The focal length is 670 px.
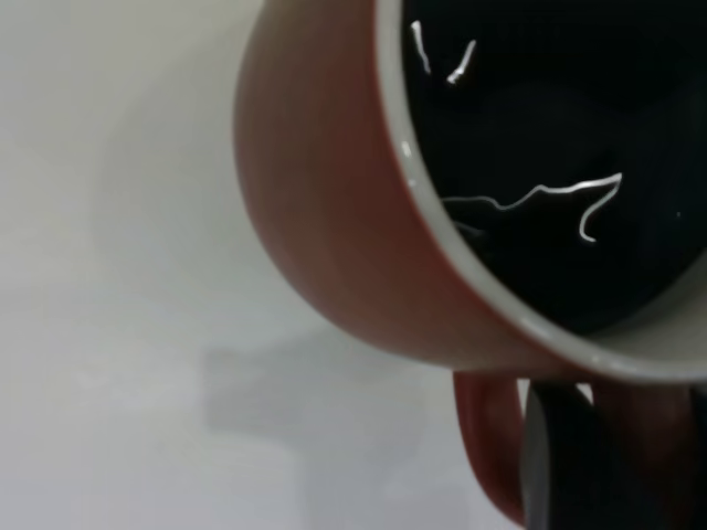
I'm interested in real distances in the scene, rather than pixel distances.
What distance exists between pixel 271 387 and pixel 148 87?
0.09 m

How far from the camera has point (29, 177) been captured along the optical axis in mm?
191

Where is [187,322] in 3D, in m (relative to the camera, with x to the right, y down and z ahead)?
(-0.050, 0.014, 0.196)

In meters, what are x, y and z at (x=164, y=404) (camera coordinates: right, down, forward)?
(-0.058, 0.039, 0.200)

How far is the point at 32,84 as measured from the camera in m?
0.19

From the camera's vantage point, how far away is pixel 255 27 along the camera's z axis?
175 mm

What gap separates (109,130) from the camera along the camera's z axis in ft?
0.62

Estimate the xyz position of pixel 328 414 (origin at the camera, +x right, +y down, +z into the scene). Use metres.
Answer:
(-0.010, 0.042, 0.200)

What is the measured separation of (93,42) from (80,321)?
78 millimetres

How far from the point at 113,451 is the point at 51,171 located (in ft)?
0.27

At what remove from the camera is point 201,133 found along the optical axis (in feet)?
0.62

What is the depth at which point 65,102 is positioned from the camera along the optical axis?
188 mm

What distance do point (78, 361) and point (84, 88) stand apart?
0.254ft

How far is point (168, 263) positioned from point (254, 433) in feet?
0.18

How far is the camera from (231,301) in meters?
0.20

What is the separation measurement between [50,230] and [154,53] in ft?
0.19

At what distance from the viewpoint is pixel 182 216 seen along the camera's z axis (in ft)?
0.63

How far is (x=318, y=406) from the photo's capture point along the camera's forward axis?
19.9 centimetres
